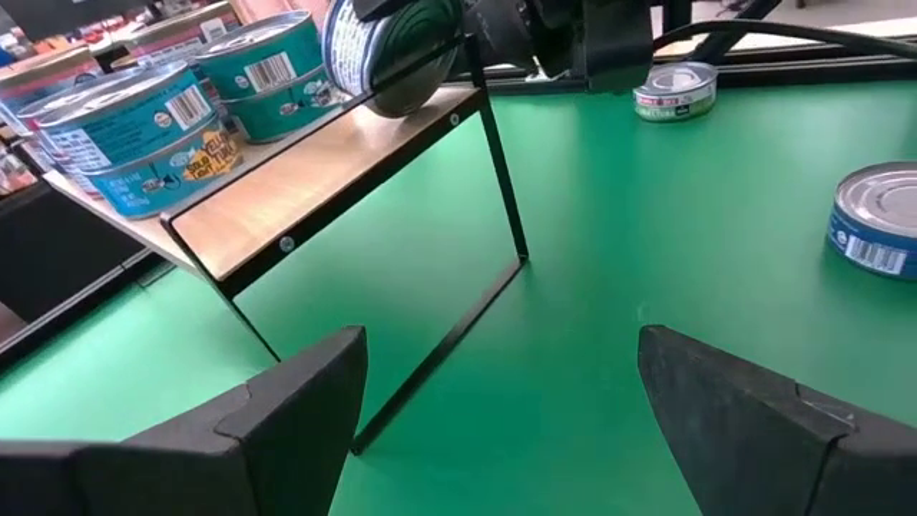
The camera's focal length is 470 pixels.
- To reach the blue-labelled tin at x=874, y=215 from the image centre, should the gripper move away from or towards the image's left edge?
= away from
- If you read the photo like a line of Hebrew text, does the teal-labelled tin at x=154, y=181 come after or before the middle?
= after
